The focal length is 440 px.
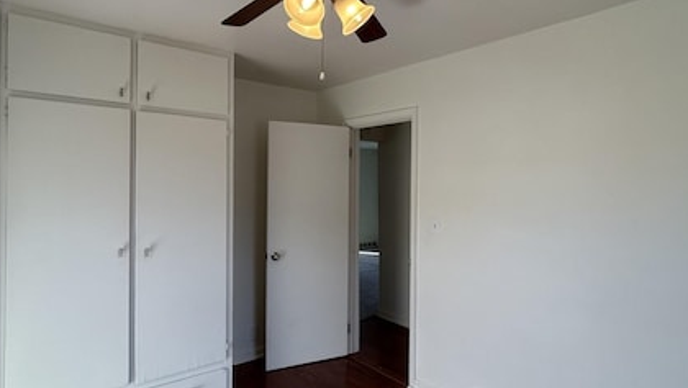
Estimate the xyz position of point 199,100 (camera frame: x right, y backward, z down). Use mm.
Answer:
(-946, -2828, -610)

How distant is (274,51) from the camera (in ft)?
9.56

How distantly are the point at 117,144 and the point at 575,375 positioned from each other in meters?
2.82

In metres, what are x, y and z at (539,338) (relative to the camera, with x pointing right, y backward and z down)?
(1.09, -2.46, 0.81)

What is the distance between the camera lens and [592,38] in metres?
2.24

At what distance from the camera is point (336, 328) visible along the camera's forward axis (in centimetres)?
379

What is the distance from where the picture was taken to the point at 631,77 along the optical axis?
210cm

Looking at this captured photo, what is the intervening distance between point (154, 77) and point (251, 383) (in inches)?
89.5

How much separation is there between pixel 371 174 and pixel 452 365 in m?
6.12

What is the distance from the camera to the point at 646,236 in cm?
207

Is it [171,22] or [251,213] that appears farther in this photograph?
[251,213]

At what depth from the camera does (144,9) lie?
2.22 m

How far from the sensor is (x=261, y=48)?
112 inches

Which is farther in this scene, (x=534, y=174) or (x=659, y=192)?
(x=534, y=174)

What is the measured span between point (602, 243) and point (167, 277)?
97.0 inches

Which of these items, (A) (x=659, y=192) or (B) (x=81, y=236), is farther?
(B) (x=81, y=236)

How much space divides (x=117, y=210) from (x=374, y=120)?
6.62ft

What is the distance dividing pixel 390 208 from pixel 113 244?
2982mm

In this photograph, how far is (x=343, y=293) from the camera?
12.5 ft

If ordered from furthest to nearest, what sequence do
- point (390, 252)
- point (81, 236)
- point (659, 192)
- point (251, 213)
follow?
point (390, 252) > point (251, 213) > point (81, 236) > point (659, 192)

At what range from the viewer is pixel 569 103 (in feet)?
7.67

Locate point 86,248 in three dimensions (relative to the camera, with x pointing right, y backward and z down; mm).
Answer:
(-1427, -2410, 298)

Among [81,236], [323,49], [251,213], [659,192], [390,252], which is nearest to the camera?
[659,192]
